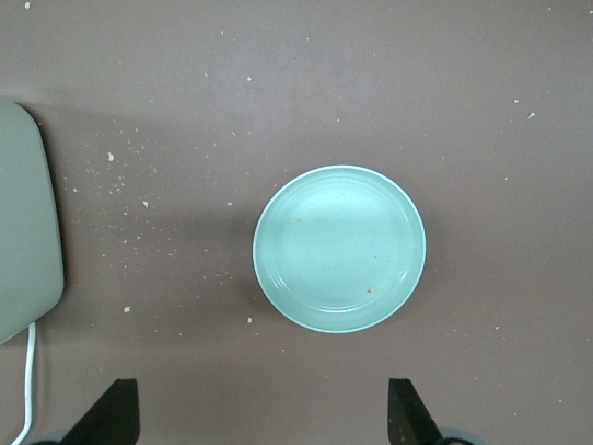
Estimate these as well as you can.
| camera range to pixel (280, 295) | 50 cm |
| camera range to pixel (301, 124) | 48 cm |
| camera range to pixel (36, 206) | 44 cm |
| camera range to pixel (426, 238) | 51 cm |
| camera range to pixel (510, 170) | 50 cm |
